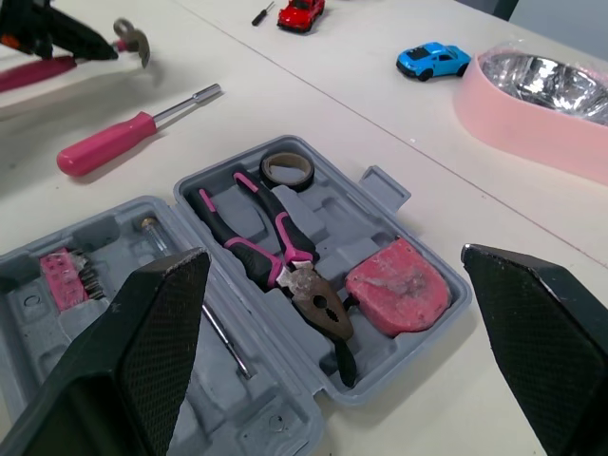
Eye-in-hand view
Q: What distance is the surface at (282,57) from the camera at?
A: around 44.7 cm
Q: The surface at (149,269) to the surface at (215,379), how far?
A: around 14.3 cm
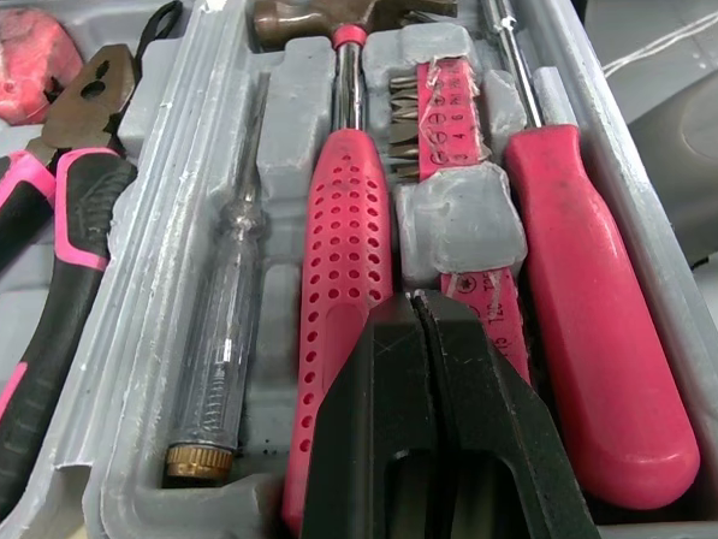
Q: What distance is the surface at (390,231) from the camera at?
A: around 11.9 cm
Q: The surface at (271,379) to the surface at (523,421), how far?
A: around 6.3 cm
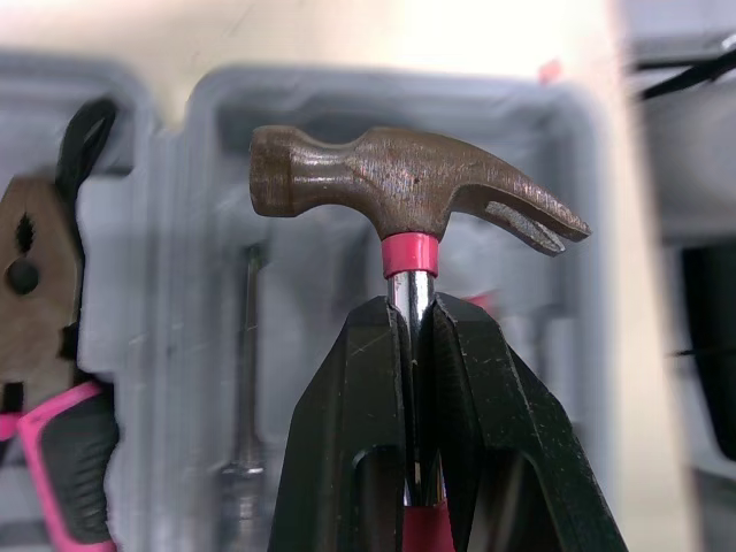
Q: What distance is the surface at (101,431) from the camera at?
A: around 11.8 cm
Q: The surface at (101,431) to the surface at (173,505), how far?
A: around 2.7 cm
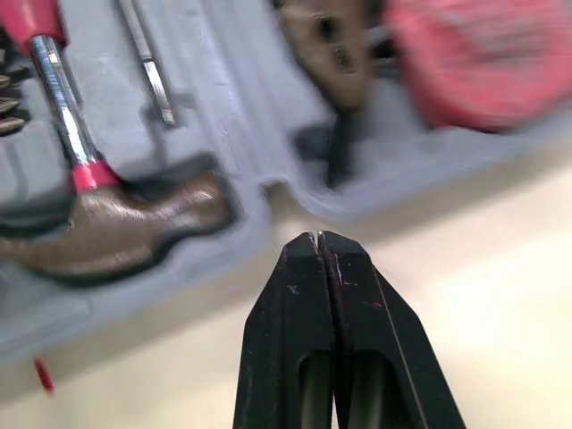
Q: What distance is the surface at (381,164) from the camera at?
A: around 12.0 cm
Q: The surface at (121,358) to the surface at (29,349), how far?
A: around 2.6 cm
